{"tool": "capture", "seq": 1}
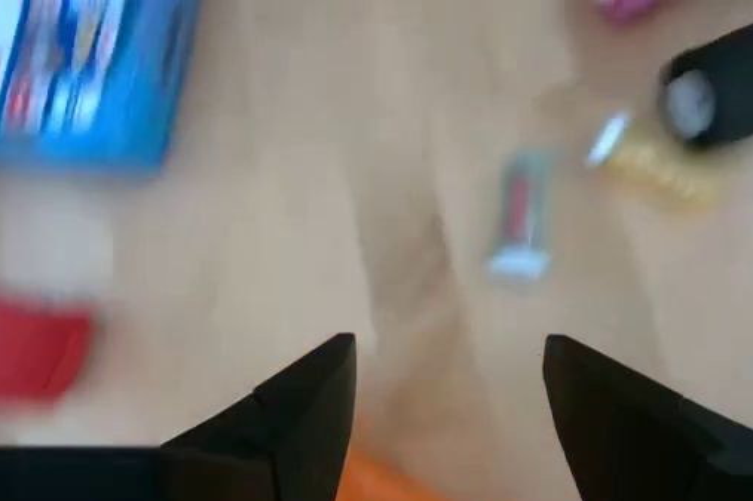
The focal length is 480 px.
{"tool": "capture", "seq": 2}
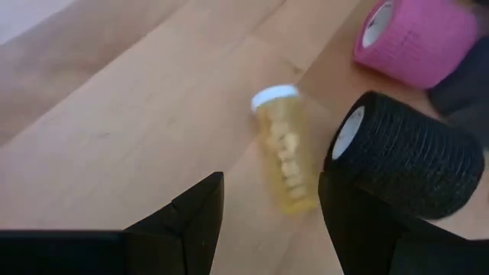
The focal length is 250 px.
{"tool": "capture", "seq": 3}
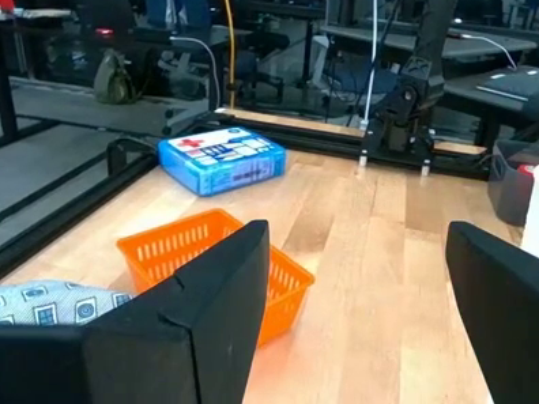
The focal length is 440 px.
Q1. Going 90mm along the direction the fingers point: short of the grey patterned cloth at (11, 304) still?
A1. Yep.

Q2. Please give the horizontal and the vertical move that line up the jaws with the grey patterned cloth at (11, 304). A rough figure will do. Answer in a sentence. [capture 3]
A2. That's 262mm left and 177mm down.

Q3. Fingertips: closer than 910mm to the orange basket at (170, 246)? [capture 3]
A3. Yep.

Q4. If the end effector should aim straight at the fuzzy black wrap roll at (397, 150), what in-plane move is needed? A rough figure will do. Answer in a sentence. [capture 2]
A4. Move 61mm right and 11mm up.

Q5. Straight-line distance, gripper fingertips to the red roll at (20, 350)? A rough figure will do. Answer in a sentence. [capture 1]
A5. I estimate 244mm.

